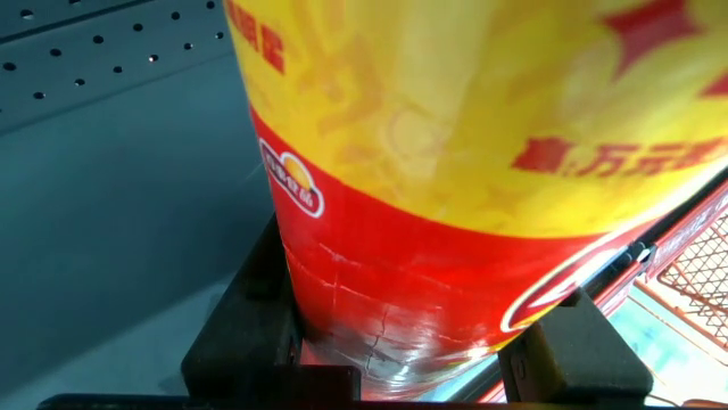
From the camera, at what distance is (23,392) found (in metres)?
0.177

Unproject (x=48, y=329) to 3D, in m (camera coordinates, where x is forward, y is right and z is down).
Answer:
(0.190, -0.165, 0.062)

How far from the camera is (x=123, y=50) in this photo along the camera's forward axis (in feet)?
0.783

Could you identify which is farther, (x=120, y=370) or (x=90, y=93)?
(x=90, y=93)

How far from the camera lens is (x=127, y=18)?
8.89 inches

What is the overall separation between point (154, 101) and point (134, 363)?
6.84 inches

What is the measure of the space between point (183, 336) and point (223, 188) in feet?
0.298

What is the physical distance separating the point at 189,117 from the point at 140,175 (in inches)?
2.08

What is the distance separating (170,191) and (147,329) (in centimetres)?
8.3

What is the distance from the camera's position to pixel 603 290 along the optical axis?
0.238 meters

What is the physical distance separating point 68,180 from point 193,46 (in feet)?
0.402

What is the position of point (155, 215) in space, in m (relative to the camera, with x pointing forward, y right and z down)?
(0.224, -0.127, 0.003)

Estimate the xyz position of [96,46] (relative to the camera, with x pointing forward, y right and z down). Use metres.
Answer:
(0.227, -0.167, -0.102)

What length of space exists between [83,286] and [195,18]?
0.184m

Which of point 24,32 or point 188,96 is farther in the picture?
point 188,96

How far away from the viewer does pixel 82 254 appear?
208 mm

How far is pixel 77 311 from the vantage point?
196 mm

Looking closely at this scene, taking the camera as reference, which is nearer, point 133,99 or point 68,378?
point 68,378

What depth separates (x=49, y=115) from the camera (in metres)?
0.243

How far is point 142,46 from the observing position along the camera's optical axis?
0.243 meters

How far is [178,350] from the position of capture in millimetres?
194
